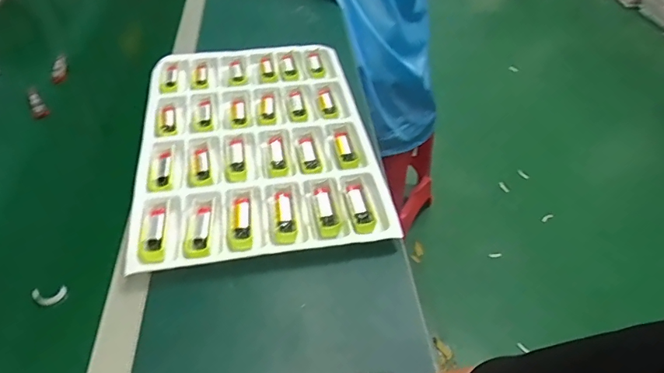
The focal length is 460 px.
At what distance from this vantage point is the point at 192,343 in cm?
47.9

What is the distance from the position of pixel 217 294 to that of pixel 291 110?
32.1 centimetres

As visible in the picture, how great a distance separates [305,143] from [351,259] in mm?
202

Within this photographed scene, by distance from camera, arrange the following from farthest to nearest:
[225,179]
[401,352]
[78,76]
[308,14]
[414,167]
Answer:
[414,167]
[78,76]
[308,14]
[225,179]
[401,352]

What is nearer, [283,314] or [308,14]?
[283,314]

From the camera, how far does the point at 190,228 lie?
0.550 meters

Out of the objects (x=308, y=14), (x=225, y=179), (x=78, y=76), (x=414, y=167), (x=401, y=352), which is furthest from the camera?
(x=414, y=167)

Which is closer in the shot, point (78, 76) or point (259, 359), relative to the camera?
point (259, 359)

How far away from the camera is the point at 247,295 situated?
0.510 meters

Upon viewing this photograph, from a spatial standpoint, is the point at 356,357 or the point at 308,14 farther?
the point at 308,14

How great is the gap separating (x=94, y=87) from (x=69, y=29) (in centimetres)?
16.1

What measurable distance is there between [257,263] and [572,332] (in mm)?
1455

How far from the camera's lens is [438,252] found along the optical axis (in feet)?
5.125

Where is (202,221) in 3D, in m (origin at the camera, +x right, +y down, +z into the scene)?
(-0.157, 0.042, 0.557)

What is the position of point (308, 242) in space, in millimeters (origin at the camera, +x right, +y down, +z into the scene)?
(-28, 65, 538)

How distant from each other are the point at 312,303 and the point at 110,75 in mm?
1169

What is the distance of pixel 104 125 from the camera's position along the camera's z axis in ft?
4.306

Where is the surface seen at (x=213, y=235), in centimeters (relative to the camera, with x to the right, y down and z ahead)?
(-13.9, 5.8, 53.9)

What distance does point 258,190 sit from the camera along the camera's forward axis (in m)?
0.587

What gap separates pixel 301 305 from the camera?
506mm

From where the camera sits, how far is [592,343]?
284 mm

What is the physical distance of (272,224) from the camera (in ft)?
1.822

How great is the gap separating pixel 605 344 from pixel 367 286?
0.864 feet
